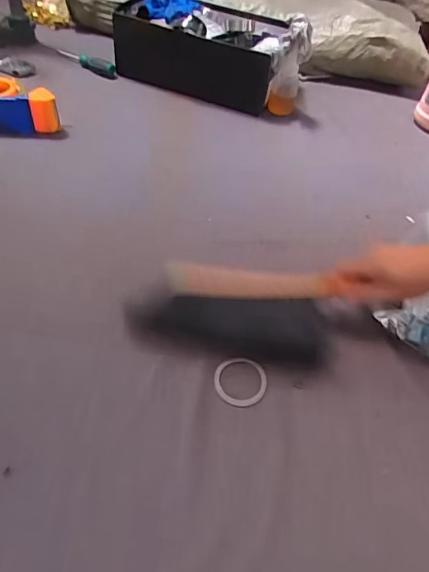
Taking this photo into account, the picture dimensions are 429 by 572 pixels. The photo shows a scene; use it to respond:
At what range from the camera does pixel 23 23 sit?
1.109 metres

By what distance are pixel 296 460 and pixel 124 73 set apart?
0.901m

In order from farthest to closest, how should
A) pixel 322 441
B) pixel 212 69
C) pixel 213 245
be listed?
pixel 212 69, pixel 213 245, pixel 322 441

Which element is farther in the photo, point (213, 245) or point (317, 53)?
point (317, 53)

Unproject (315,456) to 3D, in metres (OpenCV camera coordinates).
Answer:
(0.099, 0.167, 0.439)

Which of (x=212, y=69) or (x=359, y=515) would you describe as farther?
(x=212, y=69)

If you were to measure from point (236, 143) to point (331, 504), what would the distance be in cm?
62.3

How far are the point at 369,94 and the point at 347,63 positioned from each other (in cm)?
8.7

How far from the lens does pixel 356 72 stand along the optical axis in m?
1.054

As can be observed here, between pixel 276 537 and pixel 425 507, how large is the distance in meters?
0.141

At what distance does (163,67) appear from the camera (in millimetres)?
948

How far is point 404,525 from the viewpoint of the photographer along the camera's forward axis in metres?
0.397

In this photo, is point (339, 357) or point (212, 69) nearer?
point (339, 357)

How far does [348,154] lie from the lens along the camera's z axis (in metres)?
0.842

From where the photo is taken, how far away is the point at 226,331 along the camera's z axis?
509mm

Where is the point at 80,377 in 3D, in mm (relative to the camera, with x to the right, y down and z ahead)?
(-140, 96, 469)

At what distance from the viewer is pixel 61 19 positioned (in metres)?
1.186

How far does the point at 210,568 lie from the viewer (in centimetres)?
36.3

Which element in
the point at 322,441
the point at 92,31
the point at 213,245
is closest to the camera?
the point at 322,441

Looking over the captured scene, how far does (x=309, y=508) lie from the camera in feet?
1.321

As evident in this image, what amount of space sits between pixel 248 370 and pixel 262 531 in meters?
0.160

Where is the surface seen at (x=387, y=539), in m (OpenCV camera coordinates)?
(0.151, 0.222, 0.392)

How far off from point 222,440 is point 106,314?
0.190 meters
